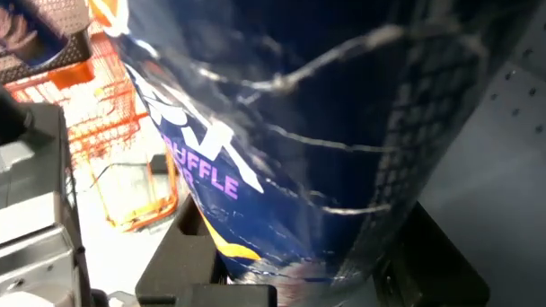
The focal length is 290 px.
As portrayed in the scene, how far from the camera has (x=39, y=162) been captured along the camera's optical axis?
426mm

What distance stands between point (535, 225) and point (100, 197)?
59.82 inches

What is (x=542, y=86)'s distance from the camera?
25.2cm

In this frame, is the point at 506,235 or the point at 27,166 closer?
the point at 506,235

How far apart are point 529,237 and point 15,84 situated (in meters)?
0.867

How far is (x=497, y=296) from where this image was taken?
0.707ft

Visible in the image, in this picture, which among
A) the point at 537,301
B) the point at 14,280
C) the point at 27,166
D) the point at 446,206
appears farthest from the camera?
the point at 27,166

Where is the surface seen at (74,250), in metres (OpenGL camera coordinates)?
(-0.256, -0.126, -0.374)

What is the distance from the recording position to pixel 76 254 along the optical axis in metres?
0.375

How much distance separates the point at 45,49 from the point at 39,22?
1.24 inches

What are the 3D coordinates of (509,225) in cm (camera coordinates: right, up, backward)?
(19.9, -6.1, -24.2)

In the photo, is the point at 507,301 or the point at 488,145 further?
the point at 488,145

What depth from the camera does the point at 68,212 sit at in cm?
39.8

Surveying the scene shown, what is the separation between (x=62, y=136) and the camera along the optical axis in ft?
1.541

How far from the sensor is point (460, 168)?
277 mm

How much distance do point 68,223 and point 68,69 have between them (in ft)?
1.327

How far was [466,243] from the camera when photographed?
9.36 inches

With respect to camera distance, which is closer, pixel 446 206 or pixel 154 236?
pixel 446 206

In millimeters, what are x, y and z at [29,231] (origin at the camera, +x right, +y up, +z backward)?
(-298, -95, -356)

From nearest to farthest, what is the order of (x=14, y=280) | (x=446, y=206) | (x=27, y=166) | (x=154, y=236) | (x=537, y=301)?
(x=537, y=301)
(x=446, y=206)
(x=14, y=280)
(x=27, y=166)
(x=154, y=236)

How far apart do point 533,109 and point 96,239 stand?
56.89 inches

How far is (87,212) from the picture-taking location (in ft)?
4.328
